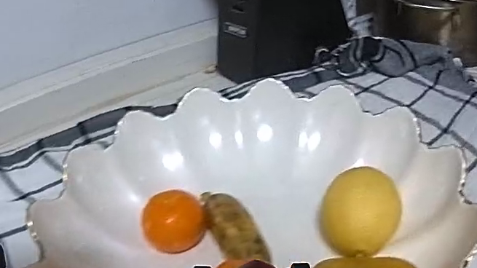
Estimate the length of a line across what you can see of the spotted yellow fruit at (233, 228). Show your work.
Actual size ≈ 3.0 cm
Endpoints: (214, 239), (253, 218)
Size in the image = √((253 − 214)² + (239 − 218)²) = 44 px
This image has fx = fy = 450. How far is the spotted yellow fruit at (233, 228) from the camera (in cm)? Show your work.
Depth = focal length × actual size ÷ size in the image = 450 × 3.0 ÷ 44 = 30.7 cm
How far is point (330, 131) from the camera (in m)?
0.366
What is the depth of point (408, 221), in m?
0.298
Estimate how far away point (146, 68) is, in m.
0.548
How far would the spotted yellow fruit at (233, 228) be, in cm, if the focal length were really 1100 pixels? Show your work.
Depth = focal length × actual size ÷ size in the image = 1100 × 3.0 ÷ 44 = 75.0 cm
